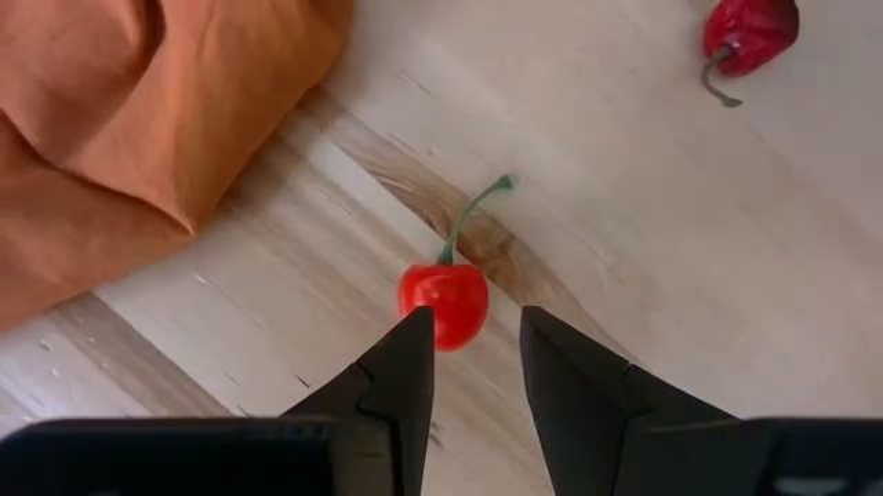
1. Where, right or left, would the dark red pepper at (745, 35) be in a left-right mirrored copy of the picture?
left
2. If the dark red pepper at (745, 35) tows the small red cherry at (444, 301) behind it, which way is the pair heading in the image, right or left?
right
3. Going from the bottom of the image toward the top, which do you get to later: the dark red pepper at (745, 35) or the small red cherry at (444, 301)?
the dark red pepper
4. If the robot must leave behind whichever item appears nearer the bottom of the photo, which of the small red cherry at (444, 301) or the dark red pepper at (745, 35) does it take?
the dark red pepper
